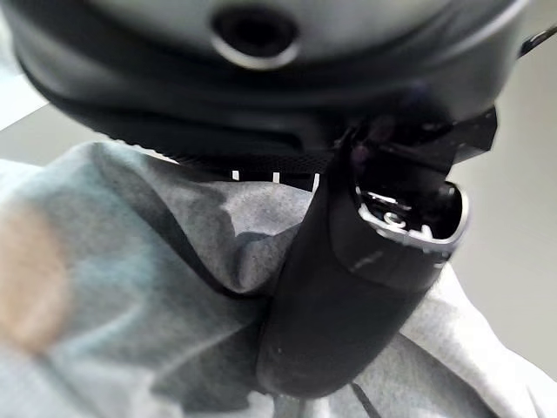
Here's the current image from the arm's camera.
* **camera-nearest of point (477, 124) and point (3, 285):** Point (477, 124).
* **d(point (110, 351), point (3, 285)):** 5.1 centimetres.
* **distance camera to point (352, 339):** 7.5 centimetres.
